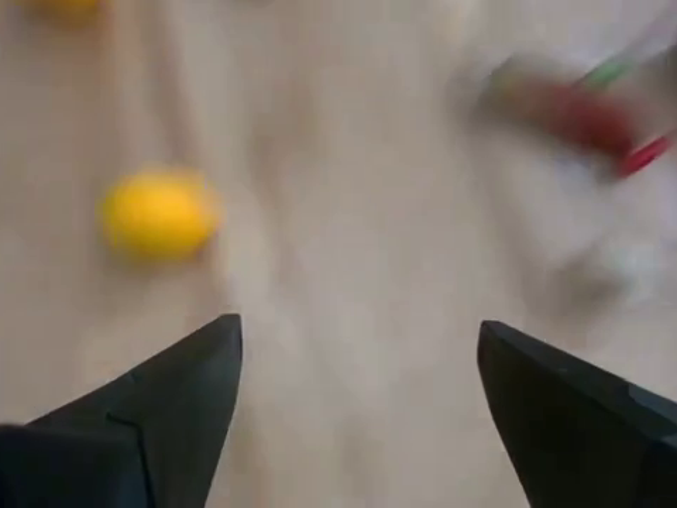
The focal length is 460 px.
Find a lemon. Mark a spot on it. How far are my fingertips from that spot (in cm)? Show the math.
Where the fingertips would meet: pixel (367, 335), depth ≈ 10.9 cm
Lemon: pixel (161, 216), depth ≈ 26.4 cm
Ahead = object depth - fingertip depth = 26.4 - 10.9 = 15.5 cm
Right of the fingertips ≈ -10.4 cm
Down from the fingertips ≈ -4.2 cm
Distance = sqrt(ahead^2 + right^2 + down^2) = sqrt(15.5^2 + (-10.4)^2 + (-4.2)^2) = 19.1 cm
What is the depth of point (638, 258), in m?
0.30
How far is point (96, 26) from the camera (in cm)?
36.1
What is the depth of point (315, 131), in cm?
34.8
